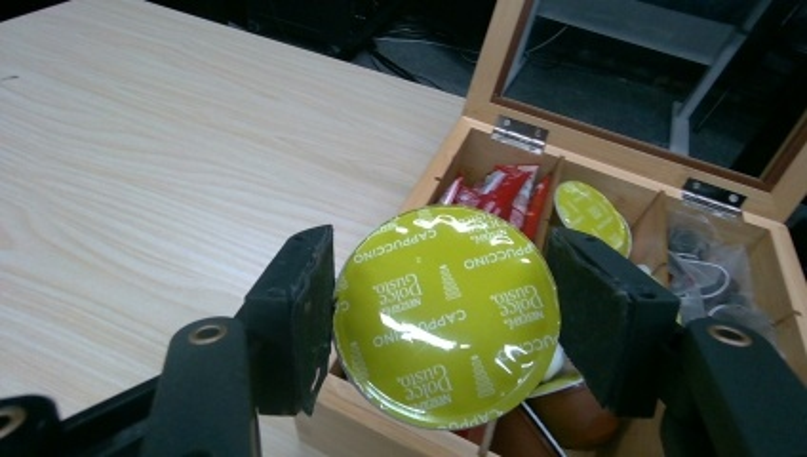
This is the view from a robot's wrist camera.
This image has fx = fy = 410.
true distance the wooden box at 642,176 to the yellow coffee capsule at 446,318:
0.27 m
the yellow coffee capsule at 446,318 width, estimated:
0.04 m
depth of the wooden box:
0.29 m
